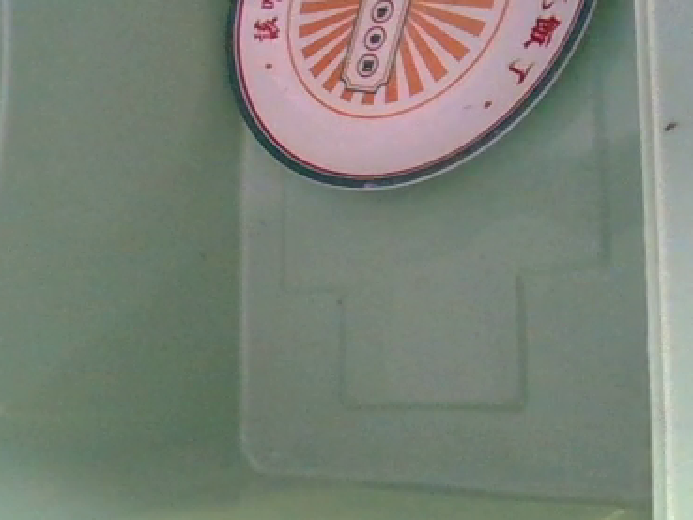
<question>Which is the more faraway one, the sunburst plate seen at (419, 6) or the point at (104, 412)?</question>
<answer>the sunburst plate seen at (419, 6)</answer>
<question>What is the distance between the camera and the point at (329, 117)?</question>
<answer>352 millimeters</answer>
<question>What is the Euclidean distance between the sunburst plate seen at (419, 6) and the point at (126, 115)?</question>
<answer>139 millimeters</answer>
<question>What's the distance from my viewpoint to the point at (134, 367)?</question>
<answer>310 millimeters</answer>
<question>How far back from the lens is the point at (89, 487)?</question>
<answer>276 millimeters</answer>
